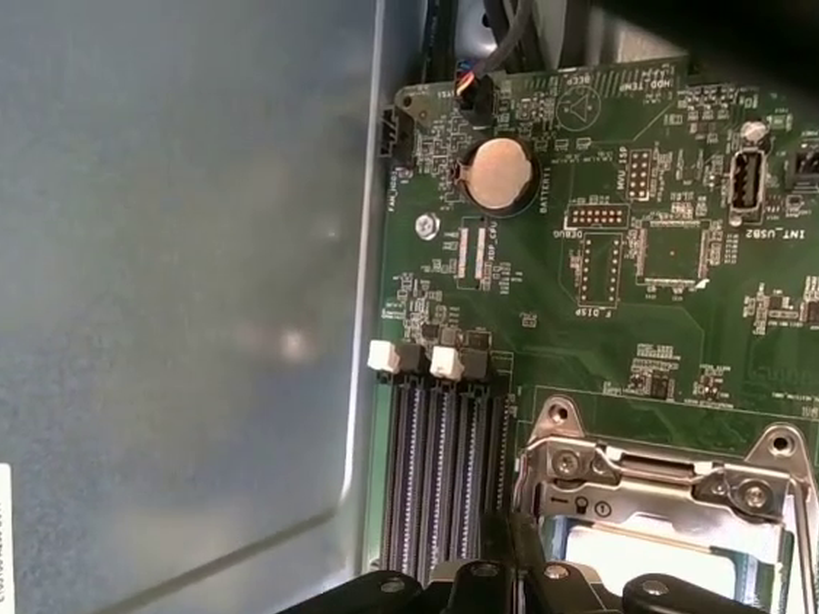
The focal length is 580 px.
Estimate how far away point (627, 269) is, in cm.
15.2
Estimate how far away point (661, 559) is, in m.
0.144
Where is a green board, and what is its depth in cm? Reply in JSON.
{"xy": [764, 319], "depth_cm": 13.9}
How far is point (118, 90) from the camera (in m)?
0.104
